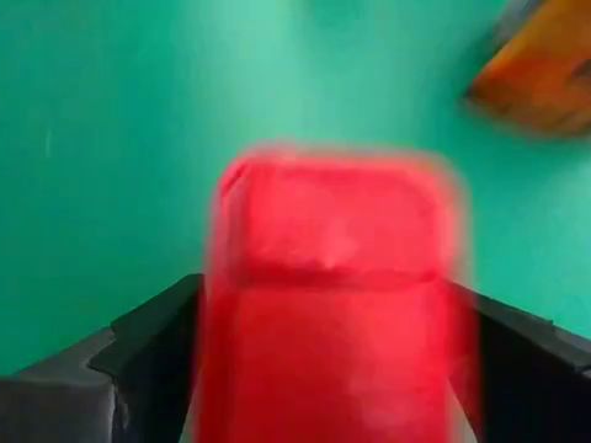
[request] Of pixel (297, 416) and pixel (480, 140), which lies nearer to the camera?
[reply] Pixel (297, 416).
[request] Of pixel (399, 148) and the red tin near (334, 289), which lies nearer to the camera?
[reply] The red tin near (334, 289).
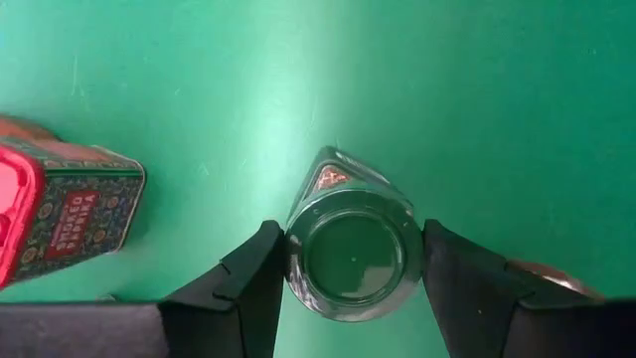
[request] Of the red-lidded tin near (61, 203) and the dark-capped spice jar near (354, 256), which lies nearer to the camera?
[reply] The dark-capped spice jar.
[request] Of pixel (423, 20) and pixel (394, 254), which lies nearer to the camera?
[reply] Pixel (394, 254).
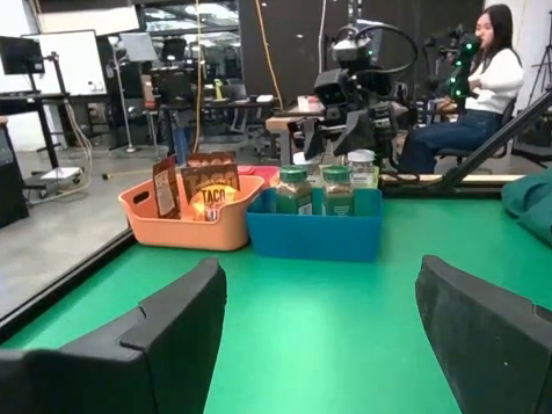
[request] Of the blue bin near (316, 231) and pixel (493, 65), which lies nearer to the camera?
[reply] The blue bin near (316, 231).
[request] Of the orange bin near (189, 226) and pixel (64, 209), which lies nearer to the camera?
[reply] The orange bin near (189, 226).
